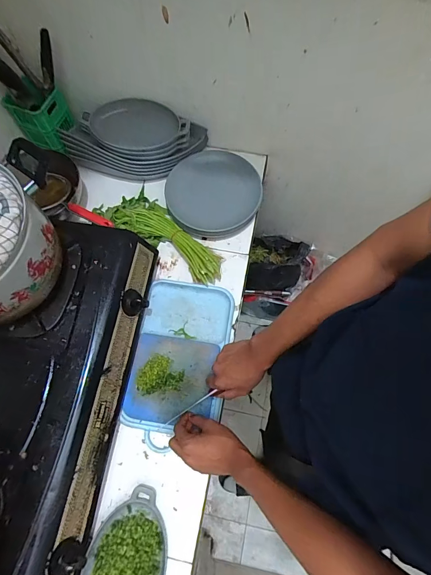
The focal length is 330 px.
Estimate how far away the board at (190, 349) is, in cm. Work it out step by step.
Edges: (196, 284), (160, 434)
Actual span: about 31.4 cm
Span in pixels = sqrt((196 - 160)^2 + (434 - 284)^2) = 154 px
Distance from the camera = focal length * actual span / span in pixels = 330 * 31.4 / 154 = 67.3 cm
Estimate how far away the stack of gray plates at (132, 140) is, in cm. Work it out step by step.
Edges: (81, 118), (205, 148)
Actual span: about 30.6 cm
Span in pixels = sqrt((205 - 81)^2 + (148 - 118)^2) = 128 px
Distance from the camera = focal length * actual span / span in pixels = 330 * 30.6 / 128 = 78.9 cm
